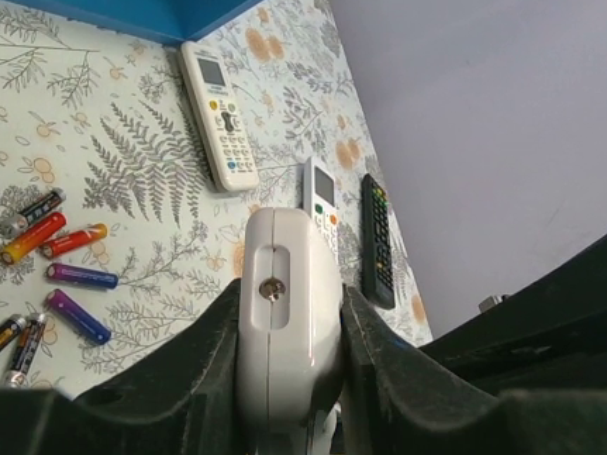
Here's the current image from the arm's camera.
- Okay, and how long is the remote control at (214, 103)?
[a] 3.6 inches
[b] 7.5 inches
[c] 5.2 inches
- c
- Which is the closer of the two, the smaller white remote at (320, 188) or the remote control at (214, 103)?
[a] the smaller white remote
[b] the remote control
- b
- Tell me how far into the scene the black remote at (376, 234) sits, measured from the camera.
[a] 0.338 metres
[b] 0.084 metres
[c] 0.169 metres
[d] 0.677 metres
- d
